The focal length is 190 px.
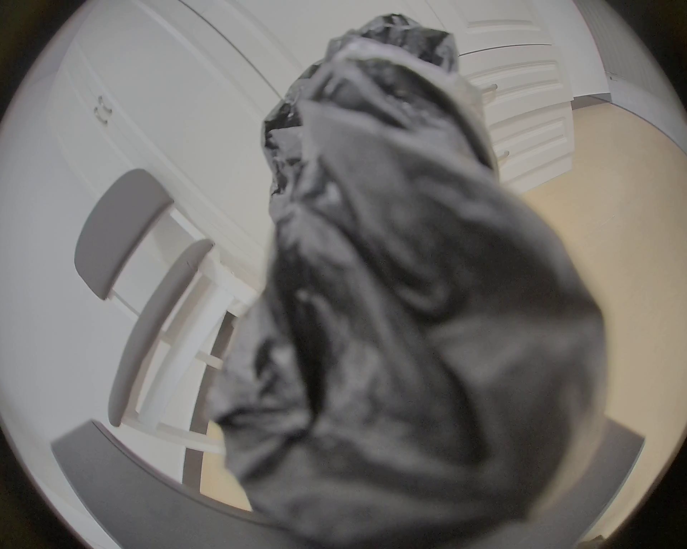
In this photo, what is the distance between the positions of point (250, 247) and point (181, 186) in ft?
0.959

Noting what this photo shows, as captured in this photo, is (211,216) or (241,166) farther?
(211,216)

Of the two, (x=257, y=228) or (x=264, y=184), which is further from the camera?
(x=257, y=228)

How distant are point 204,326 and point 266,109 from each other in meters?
0.449

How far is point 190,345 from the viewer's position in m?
0.216

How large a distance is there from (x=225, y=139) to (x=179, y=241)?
0.413 m

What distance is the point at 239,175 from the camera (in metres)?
0.407

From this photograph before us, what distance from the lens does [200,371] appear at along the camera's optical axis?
733 mm

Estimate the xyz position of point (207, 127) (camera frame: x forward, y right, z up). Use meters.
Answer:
(0.307, -0.327, 0.356)

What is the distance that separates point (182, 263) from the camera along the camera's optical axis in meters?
0.189

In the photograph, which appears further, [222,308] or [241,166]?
[241,166]

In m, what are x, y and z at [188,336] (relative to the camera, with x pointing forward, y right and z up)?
(0.213, -0.226, -0.089)

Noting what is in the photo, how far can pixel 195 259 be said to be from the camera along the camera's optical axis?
198 mm

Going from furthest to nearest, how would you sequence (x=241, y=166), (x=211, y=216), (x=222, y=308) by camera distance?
(x=211, y=216) > (x=241, y=166) > (x=222, y=308)

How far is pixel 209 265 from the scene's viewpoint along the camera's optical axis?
221mm

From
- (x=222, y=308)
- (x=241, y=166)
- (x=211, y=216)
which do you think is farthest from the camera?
(x=211, y=216)

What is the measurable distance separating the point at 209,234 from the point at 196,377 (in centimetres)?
73.1

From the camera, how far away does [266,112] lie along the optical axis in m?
0.311

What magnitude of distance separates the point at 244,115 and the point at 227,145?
0.085 m

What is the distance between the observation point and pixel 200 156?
355 millimetres

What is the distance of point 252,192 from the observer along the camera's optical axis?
44.4cm

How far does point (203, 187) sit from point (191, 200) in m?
0.070

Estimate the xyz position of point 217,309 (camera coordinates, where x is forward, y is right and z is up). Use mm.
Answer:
(240, -186, -51)
